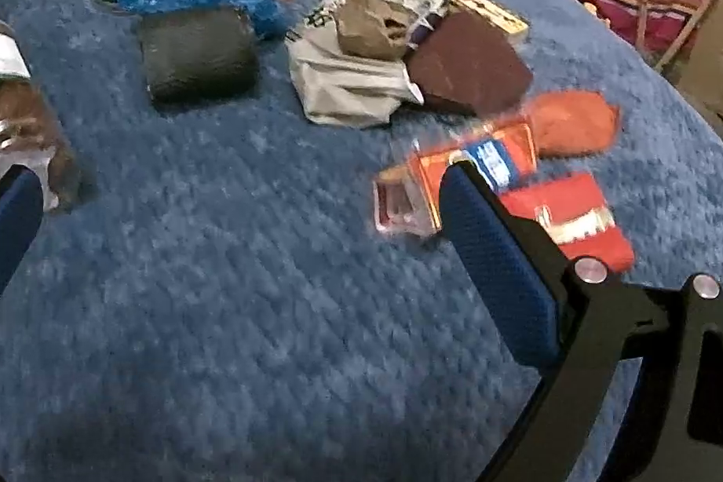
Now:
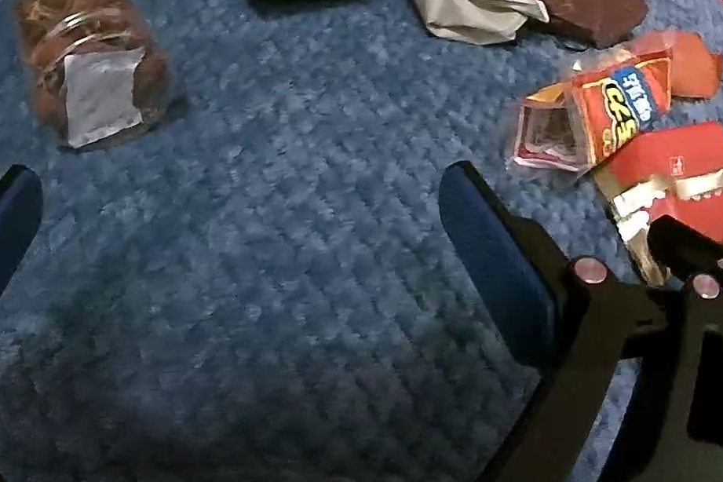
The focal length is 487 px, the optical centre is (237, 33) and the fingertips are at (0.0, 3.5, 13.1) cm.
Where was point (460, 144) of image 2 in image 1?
[324, 216]
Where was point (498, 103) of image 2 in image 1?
[366, 179]
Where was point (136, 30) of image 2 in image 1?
[48, 134]
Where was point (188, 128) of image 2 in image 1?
[94, 209]
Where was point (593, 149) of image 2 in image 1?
[436, 216]
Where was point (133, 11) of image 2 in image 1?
[47, 117]
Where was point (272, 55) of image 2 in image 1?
[166, 147]
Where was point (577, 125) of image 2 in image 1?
[416, 198]
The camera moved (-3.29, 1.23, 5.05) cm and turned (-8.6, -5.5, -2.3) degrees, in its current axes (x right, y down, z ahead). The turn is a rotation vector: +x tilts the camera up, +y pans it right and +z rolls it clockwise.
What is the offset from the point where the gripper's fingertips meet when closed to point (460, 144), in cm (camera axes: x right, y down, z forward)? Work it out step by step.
Same point in image 1: (324, 216)
Lens distortion: too large to triangulate
Depth by eye: about 19.3 cm
Right of the camera: about 9.7 cm
Down from the camera: about 4.8 cm
Offset = (right, down, depth) - fingertips = (9.7, 4.8, 19.3) - (0.0, 3.5, 13.1) = (9.7, 1.3, 6.2) cm
Between the fingers? no
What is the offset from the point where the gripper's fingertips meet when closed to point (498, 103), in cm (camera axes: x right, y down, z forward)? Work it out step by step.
Same point in image 1: (366, 179)
Lens distortion: too large to triangulate
Depth by eye: about 21.4 cm
Right of the camera: about 12.9 cm
Down from the camera: about 3.4 cm
Offset = (right, down, depth) - fingertips = (12.9, 3.4, 21.4) - (0.0, 3.5, 13.1) = (12.9, -0.1, 8.3) cm
Between the fingers? no
